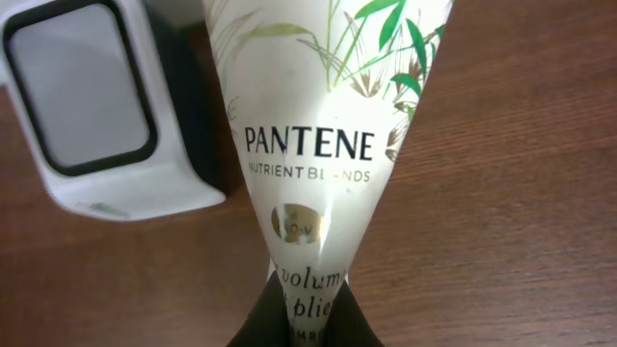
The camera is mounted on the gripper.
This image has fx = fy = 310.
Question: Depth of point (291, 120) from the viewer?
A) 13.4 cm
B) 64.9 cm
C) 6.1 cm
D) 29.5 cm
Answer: C)

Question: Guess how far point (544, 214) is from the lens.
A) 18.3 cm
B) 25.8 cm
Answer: A)

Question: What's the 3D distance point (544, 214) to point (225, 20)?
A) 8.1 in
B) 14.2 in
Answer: A)

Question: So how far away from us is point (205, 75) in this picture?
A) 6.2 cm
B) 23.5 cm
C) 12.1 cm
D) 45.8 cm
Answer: B)

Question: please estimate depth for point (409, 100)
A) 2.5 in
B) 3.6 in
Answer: A)

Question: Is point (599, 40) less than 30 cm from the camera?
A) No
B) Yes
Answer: B)

